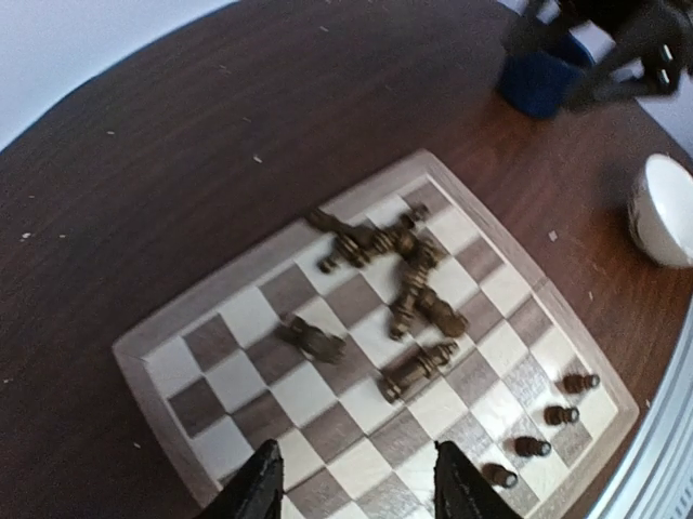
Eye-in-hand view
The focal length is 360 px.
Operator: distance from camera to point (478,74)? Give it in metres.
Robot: 0.376 metres
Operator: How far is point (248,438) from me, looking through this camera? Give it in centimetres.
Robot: 19.8 centimetres
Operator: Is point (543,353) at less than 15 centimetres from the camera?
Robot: nope
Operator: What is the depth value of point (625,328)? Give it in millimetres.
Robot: 270 millimetres
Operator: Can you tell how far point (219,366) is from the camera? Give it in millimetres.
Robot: 213 millimetres
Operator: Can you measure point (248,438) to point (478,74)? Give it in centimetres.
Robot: 43.4 centimetres
